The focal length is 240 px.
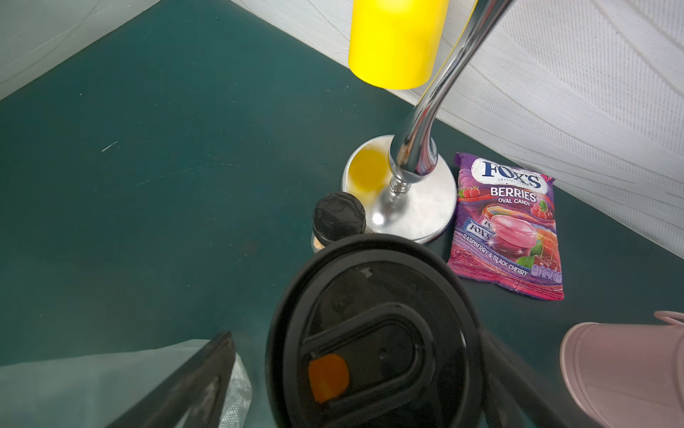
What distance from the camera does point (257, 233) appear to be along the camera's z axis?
290 mm

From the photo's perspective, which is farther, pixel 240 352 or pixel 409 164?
pixel 240 352

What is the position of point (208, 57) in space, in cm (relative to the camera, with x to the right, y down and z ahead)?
(-22.8, -23.0, 39.0)

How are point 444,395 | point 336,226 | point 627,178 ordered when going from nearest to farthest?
point 444,395
point 336,226
point 627,178

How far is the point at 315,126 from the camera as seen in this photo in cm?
35.4

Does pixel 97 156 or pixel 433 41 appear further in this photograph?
pixel 97 156

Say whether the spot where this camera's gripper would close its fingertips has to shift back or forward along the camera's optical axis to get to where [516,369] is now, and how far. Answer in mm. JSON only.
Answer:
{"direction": "back", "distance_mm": 28}

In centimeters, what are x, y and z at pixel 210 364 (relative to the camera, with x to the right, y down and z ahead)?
(-4.9, 5.1, 8.5)

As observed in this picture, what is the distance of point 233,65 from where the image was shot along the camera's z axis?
0.387 m

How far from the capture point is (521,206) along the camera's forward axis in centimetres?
29.0

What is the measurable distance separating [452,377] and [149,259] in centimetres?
32.1

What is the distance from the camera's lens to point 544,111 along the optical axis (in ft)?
0.958

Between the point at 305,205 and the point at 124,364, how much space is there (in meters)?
0.233

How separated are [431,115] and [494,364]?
15.5 cm

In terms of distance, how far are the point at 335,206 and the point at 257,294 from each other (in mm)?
146

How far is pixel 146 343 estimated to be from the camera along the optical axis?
241 mm

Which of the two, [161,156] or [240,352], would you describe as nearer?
[240,352]

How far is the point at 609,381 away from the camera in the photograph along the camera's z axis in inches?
8.39

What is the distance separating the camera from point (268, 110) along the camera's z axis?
1.180ft

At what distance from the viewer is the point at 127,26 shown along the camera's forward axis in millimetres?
404

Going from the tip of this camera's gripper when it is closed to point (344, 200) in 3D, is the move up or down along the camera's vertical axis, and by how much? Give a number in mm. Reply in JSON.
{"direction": "up", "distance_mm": 58}

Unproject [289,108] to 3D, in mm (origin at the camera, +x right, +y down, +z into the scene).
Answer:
(-88, -143, 363)

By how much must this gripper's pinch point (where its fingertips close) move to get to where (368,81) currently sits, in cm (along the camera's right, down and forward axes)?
(1.9, -16.2, 12.7)

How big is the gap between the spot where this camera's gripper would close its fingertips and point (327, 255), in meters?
0.035

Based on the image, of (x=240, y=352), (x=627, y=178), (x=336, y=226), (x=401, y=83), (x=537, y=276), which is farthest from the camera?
(x=627, y=178)

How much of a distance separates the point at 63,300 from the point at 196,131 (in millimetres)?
226

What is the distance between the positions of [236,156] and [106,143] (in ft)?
0.566
